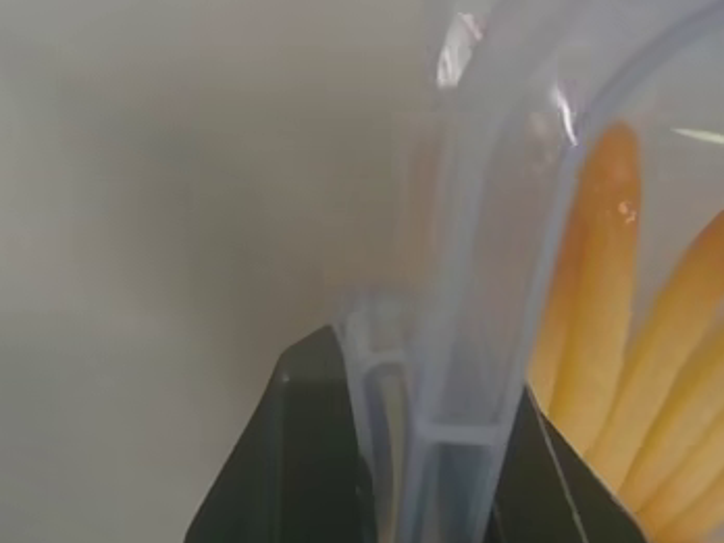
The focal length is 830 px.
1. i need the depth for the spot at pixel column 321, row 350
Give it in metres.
Roughly 0.079 metres.
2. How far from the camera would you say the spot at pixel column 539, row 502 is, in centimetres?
6.8 centimetres.
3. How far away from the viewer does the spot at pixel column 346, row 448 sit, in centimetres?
Approximately 6.9 centimetres.
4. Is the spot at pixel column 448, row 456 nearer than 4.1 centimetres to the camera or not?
No.
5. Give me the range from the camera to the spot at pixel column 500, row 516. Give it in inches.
Approximately 2.6 inches.
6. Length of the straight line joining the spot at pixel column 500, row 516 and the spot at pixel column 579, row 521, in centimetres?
My estimate is 0.7 centimetres.
